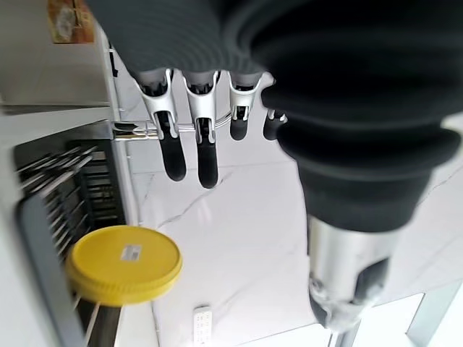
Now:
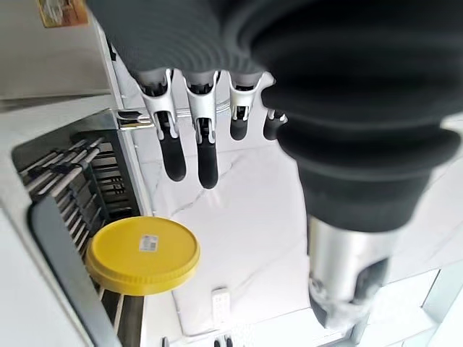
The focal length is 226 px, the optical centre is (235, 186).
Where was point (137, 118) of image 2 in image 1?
[133, 130]
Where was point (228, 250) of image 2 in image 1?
[213, 266]
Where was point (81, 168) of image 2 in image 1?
[72, 172]
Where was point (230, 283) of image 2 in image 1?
[213, 300]
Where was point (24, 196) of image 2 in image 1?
[15, 192]
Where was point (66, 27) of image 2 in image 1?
[73, 44]
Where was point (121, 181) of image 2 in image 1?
[110, 189]
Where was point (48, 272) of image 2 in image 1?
[29, 265]
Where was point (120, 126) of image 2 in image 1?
[115, 136]
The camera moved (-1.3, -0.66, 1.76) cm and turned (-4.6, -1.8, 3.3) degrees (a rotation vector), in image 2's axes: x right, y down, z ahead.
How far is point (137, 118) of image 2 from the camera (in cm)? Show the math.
Same point in image 1: (133, 130)
Lens distortion: small
Corrected for the turn = (133, 130) rotated by (4.6, 1.8, -3.3) degrees = (136, 117)
Parallax in x = 136 - 137 = -1 px, too small to triangulate
Depth by eye ≈ 46.8 cm
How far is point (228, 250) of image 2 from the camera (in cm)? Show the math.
Same point in image 1: (213, 266)
Lens distortion: small
Corrected for the turn = (213, 266) rotated by (4.6, 1.8, -3.3) degrees = (225, 247)
Parallax in x = 225 - 228 = -3 px, too small to triangulate
Depth by eye ≈ 86.0 cm
